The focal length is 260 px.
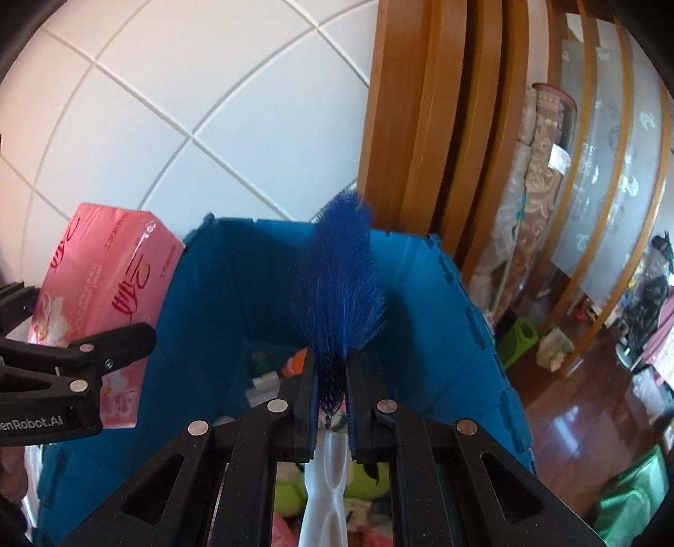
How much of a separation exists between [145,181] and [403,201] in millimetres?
675

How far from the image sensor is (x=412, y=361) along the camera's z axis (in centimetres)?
39.1

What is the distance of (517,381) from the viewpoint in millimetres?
907

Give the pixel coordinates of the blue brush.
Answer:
(343, 274)

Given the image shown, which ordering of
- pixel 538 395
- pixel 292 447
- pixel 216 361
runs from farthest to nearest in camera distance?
pixel 538 395 > pixel 216 361 > pixel 292 447

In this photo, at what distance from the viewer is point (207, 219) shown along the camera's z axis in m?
0.379

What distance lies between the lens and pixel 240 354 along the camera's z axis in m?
0.511

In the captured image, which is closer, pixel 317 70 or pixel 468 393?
pixel 468 393

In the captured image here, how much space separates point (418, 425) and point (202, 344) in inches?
14.67

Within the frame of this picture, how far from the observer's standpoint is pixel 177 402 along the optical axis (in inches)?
10.67

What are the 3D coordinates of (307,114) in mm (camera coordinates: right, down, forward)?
(-62, -416, 521)

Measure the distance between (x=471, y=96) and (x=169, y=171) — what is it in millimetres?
778

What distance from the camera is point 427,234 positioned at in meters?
0.674

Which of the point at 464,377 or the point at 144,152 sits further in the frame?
the point at 144,152

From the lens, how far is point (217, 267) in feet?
1.332

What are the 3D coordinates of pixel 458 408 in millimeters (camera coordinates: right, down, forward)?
(140, 136, 244)

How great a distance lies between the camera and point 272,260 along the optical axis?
44.2cm

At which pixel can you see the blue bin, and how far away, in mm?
[421, 303], 385 mm

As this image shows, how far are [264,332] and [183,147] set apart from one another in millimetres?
485
